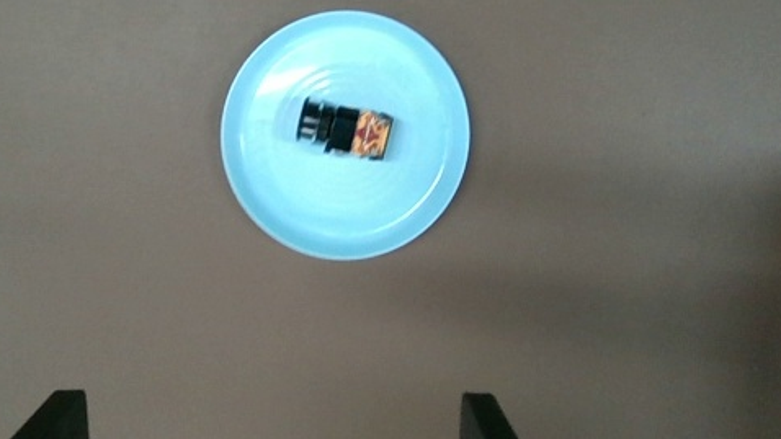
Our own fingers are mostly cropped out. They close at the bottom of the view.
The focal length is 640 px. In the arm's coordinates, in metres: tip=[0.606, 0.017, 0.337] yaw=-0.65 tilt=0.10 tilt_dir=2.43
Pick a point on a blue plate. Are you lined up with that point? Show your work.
Blue plate: pixel (335, 206)
Going straight down, the gripper lands at: (345, 233)
Offset right in the picture ≈ -0.007 m
Offset up in the picture ≈ 0.021 m
Picture right, in the arm's axes = (cos(yaw), sin(yaw)) = (cos(-0.65), sin(-0.65)) = (0.796, -0.605)
Picture up, in the arm's axes = (-sin(yaw), cos(yaw)) = (0.605, 0.796)
Move = offset right · picture right + offset up · picture up = -0.007 · (0.796, -0.605) + 0.021 · (0.605, 0.796) = (0.007, 0.021) m
Target = tip + move = (0.606, 0.017) + (0.007, 0.021) = (0.613, 0.038) m
Length of the move = √(0.007² + 0.021²) = 0.022 m
Lined up (within 0.02 m)? 0.022 ≥ 0.02, so no
